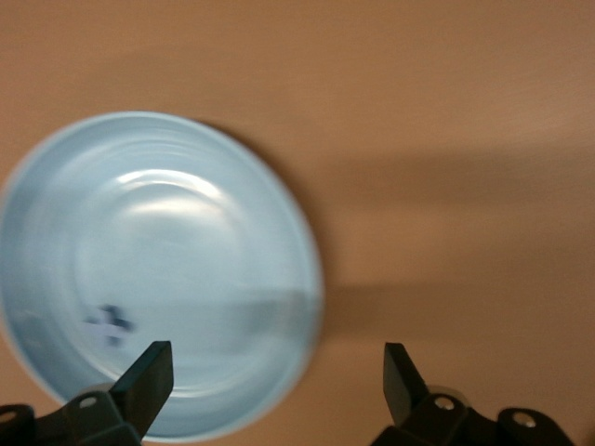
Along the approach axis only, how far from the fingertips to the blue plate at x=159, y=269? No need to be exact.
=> Approx. 7cm
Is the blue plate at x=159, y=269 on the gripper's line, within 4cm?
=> No
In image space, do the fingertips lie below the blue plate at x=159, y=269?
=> Yes
